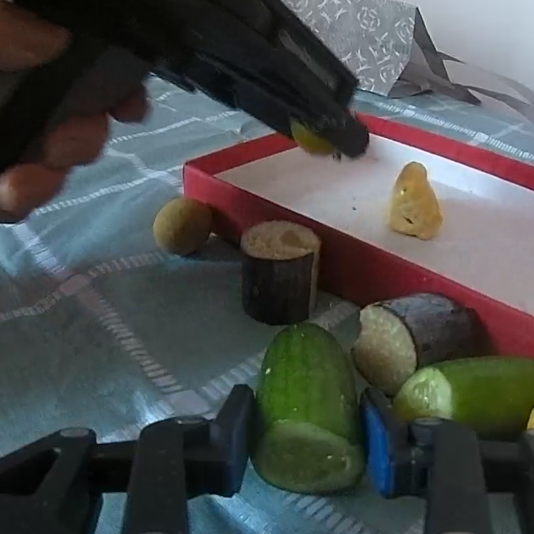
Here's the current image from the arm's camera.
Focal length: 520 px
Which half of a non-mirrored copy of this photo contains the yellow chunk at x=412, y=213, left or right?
Right
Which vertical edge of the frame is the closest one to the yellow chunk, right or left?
Right
